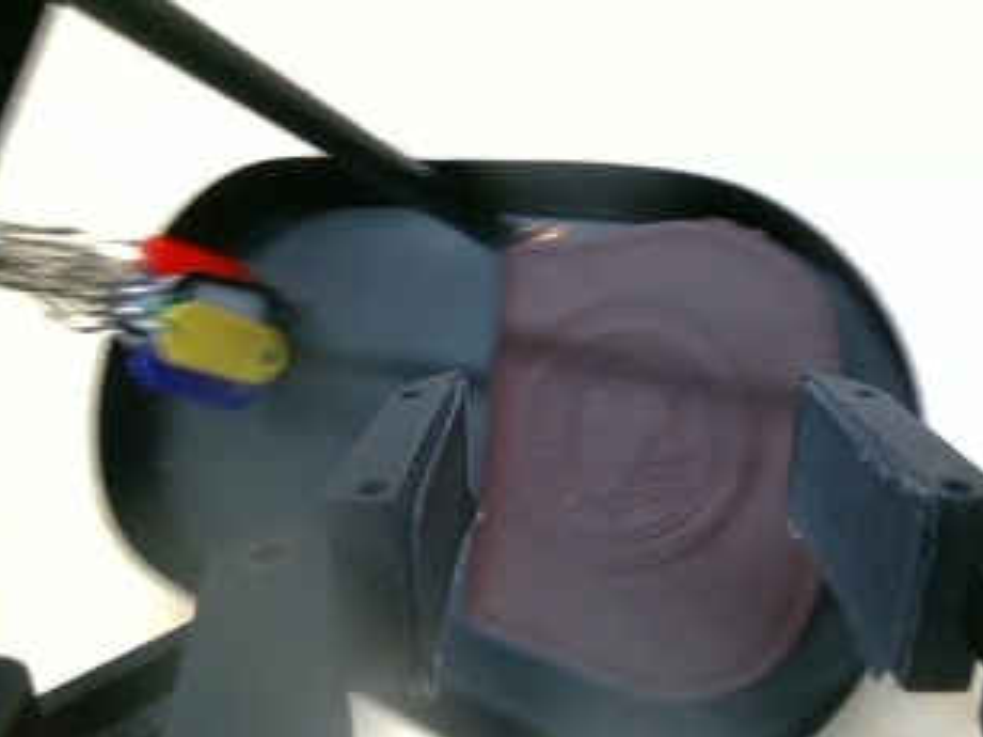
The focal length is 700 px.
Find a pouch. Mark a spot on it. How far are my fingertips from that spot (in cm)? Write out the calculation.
Where the fingertips would meet: at (623, 437), depth ≈ 11.2 cm
Pouch: at (645, 398), depth ≈ 15.9 cm
Forward = object depth - fingertip depth = 15.9 - 11.2 = 4.7 cm
Right of the fingertips ≈ 0.9 cm
Down from the fingertips ≈ -0.5 cm
Distance = √(forward² + right² + down²) = √(4.7² + 0.9² + (-0.5)²) = 4.8 cm
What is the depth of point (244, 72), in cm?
14.8
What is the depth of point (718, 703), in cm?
16.7
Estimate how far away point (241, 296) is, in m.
0.253
